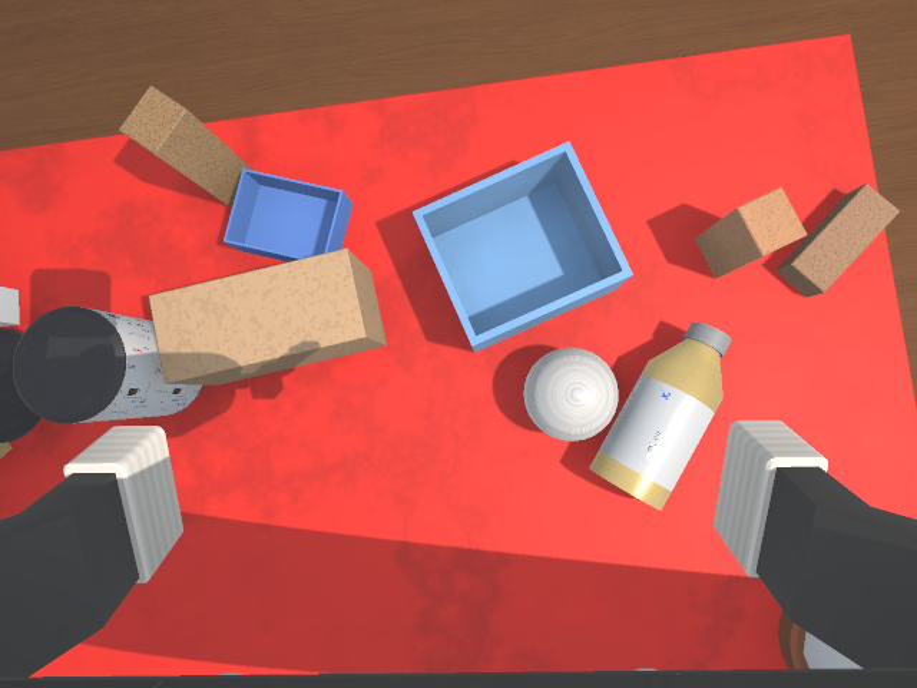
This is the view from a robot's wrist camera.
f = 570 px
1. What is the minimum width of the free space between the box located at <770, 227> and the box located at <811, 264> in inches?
0.7
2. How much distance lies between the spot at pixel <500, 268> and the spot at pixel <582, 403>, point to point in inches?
5.2
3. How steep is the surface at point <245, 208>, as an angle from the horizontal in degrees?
89
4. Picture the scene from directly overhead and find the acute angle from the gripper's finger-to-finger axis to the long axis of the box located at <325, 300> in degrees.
12
